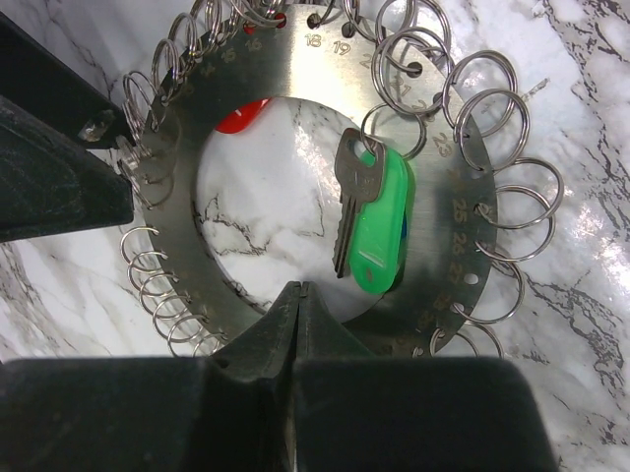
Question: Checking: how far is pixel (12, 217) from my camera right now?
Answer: 9.2 centimetres, roughly.

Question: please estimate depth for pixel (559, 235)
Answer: It's 11.6 centimetres away.

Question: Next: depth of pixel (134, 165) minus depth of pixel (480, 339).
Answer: About 3.2 centimetres further away.

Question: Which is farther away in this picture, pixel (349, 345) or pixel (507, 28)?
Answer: Pixel (507, 28) is further.

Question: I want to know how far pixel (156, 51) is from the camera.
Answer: 14.9 centimetres from the camera.

